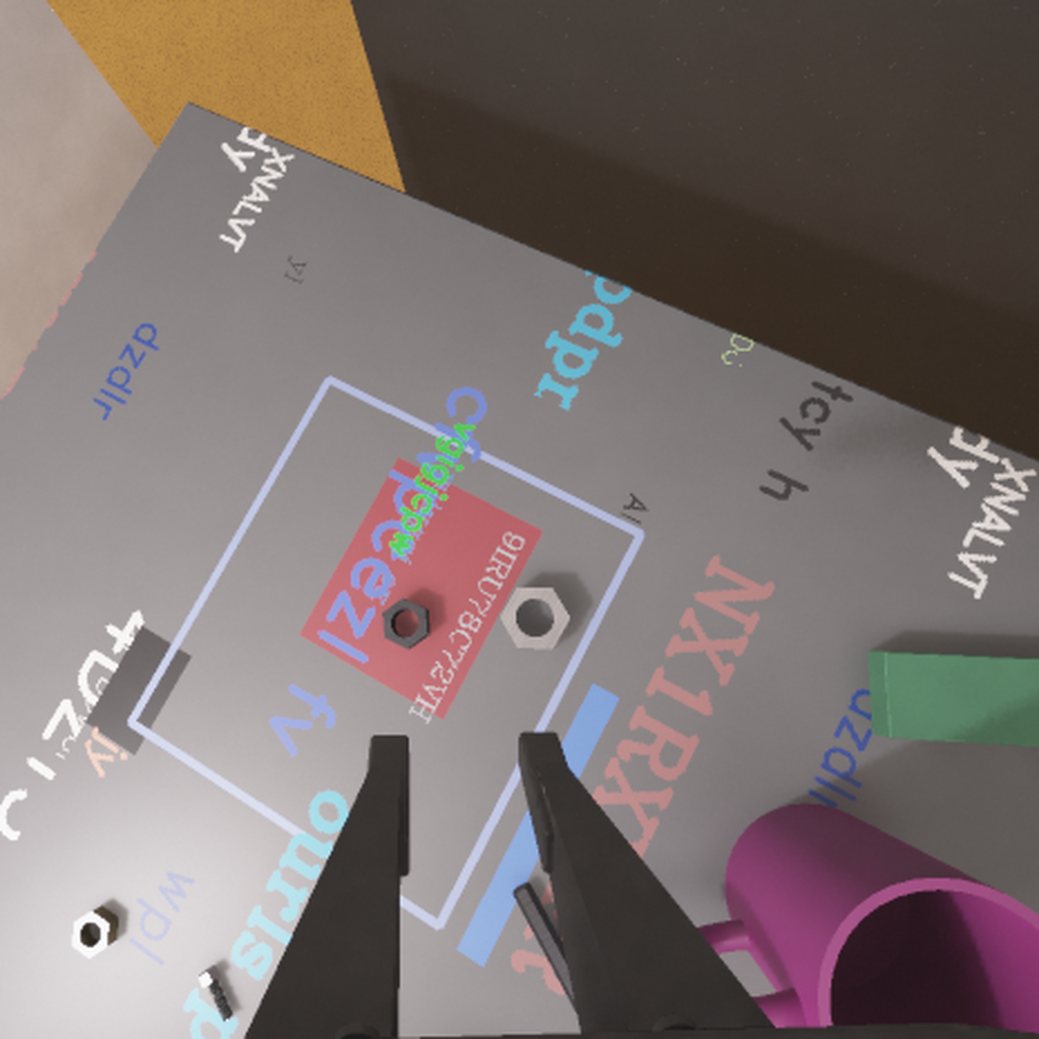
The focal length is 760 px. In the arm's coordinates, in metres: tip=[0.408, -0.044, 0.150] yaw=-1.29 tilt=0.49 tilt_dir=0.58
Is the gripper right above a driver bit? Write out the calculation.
Driver bit: at (544, 935)
Going straight down, the gripper lands at: (500, 702)
Error right in the picture ~ 0.014 m
Error up in the picture ~ -0.089 m
Picture right, in the arm's axes = (cos(yaw), sin(yaw)) = (cos(-1.29), sin(-1.29)) = (0.277, -0.961)
Picture up, in the arm's axes = (-sin(yaw), cos(yaw)) = (0.961, 0.277)
Move = error right * picture right + error up * picture up = 0.014 * (0.277, -0.961) + (-0.089) * (0.961, 0.277) = (-0.082, -0.038) m
New position = tip + move = (0.408, -0.044) + (-0.082, -0.038) = (0.326, -0.082) m
Length of the move = sqrt((-0.082)**2 + (-0.038)**2) = 0.090 m
Lined up (within 0.02 m)? 0.090 >= 0.02, so no
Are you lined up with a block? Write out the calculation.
Block: at (1006, 700)
Going straight down, the gripper lands at: (500, 702)
Error right in the picture ~ 0.192 m
Error up in the picture ~ 0.000 m
Picture right, in the arm's axes = (cos(yaw), sin(yaw)) = (cos(-1.29), sin(-1.29)) = (0.277, -0.961)
Picture up, in the arm's axes = (-sin(yaw), cos(yaw)) = (0.961, 0.277)
Move = error right * picture right + error up * picture up = 0.192 * (0.277, -0.961) + 0.000 * (0.961, 0.277) = (0.053, -0.185) m
New position = tip + move = (0.408, -0.044) + (0.053, -0.185) = (0.461, -0.229) m
Length of the move = sqrt(0.053**2 + (-0.185)**2) = 0.192 m
Lined up (within 0.02 m)? 0.192 >= 0.02, so no
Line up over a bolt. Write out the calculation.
Bolt: at (215, 990)
Going straight down, the gripper lands at: (500, 702)
Error right in the picture ~ -0.124 m
Error up in the picture ~ -0.115 m
Picture right, in the arm's axes = (cos(yaw), sin(yaw)) = (cos(-1.29), sin(-1.29)) = (0.277, -0.961)
Picture up, in the arm's axes = (-sin(yaw), cos(yaw)) = (0.961, 0.277)
Move = error right * picture right + error up * picture up = -0.124 * (0.277, -0.961) + (-0.115) * (0.961, 0.277) = (-0.145, 0.087) m
New position = tip + move = (0.408, -0.044) + (-0.145, 0.087) = (0.263, 0.043) m
Length of the move = sqrt((-0.145)**2 + 0.087**2) = 0.169 m
Lined up to begin with (within 0.02 m)? 0.169 >= 0.02, so no
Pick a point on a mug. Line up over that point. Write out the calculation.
Mug: at (901, 946)
Going straight down, the gripper lands at: (500, 702)
Error right in the picture ~ 0.149 m
Error up in the picture ~ -0.091 m
Picture right, in the arm's axes = (cos(yaw), sin(yaw)) = (cos(-1.29), sin(-1.29)) = (0.277, -0.961)
Picture up, in the arm's axes = (-sin(yaw), cos(yaw)) = (0.961, 0.277)
Move = error right * picture right + error up * picture up = 0.149 * (0.277, -0.961) + (-0.091) * (0.961, 0.277) = (-0.046, -0.168) m
New position = tip + move = (0.408, -0.044) + (-0.046, -0.168) = (0.362, -0.212) m
Length of the move = sqrt((-0.046)**2 + (-0.168)**2) = 0.174 m
Lined up to begin with (within 0.02 m)? 0.174 >= 0.02, so no
